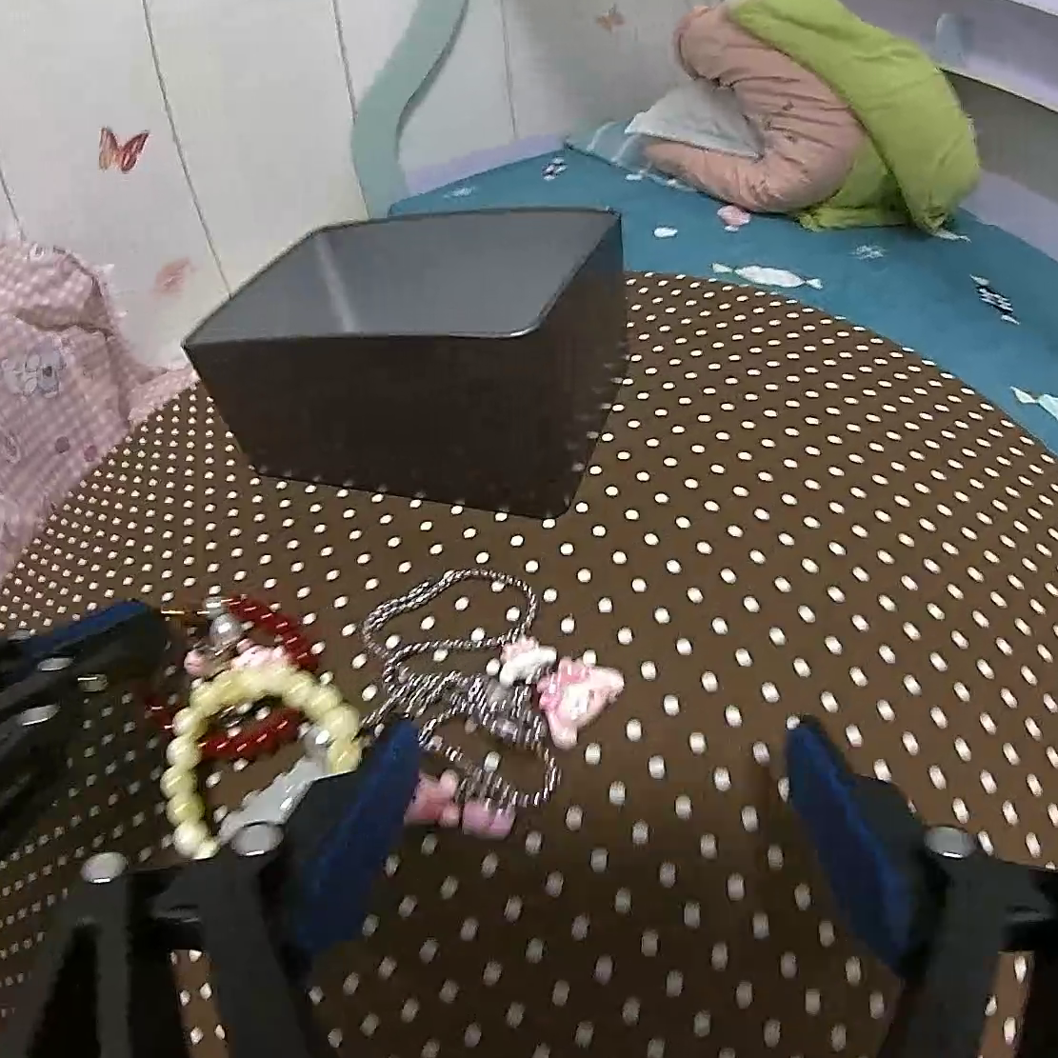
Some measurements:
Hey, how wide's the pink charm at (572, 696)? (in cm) 2
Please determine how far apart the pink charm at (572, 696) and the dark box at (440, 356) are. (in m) 0.10
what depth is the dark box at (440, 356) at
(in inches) 6
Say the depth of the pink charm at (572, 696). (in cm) 15
